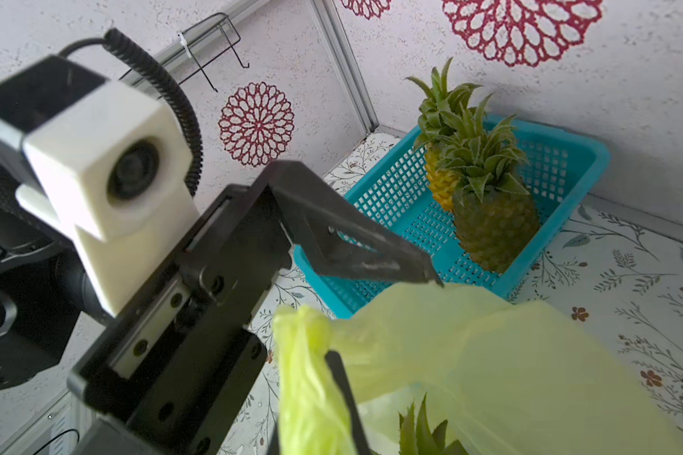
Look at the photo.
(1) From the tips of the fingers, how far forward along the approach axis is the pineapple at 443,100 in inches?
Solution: 15 inches
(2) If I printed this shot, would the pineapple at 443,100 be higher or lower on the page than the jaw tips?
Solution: higher
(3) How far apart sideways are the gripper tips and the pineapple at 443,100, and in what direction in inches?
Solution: right: 6 inches
